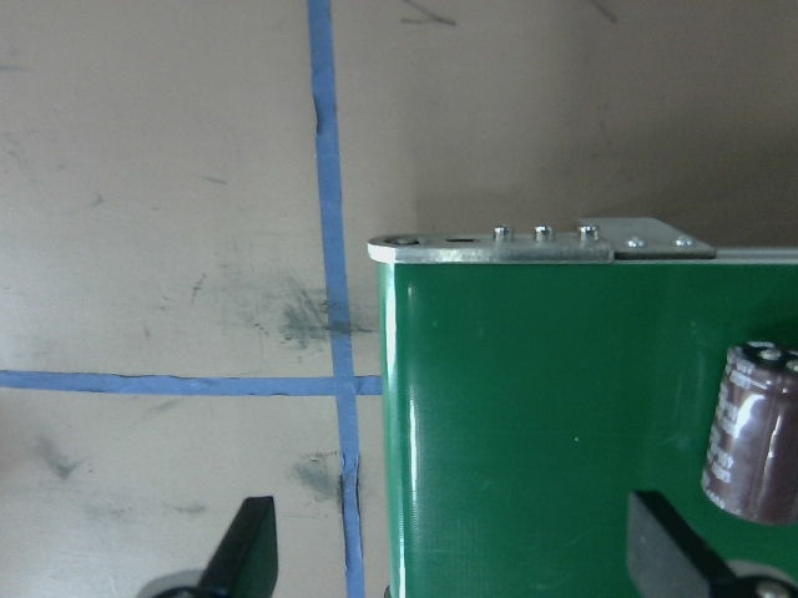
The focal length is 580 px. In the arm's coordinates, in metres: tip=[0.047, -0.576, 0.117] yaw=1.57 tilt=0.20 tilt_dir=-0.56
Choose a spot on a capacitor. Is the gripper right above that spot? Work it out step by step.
Capacitor: pixel (749, 479)
Going straight down, the gripper lands at: (451, 418)
Gap right in the picture ~ 0.098 m
Gap up in the picture ~ -0.008 m
Picture right, in the arm's axes = (cos(yaw), sin(yaw)) = (cos(1.57), sin(1.57)) = (0.001, 1.000)
Picture up, in the arm's axes = (-sin(yaw), cos(yaw)) = (-1.000, 0.001)
Move = gap right * picture right + gap up * picture up = 0.098 * (0.001, 1.000) + (-0.008) * (-1.000, 0.001) = (0.008, 0.098) m
Goal = tip + move = (0.047, -0.576) + (0.008, 0.098) = (0.055, -0.478) m
Distance to move = sqrt(0.008**2 + 0.098**2) = 0.098 m
Lined up (within 0.02 m)? 0.098 >= 0.02, so no
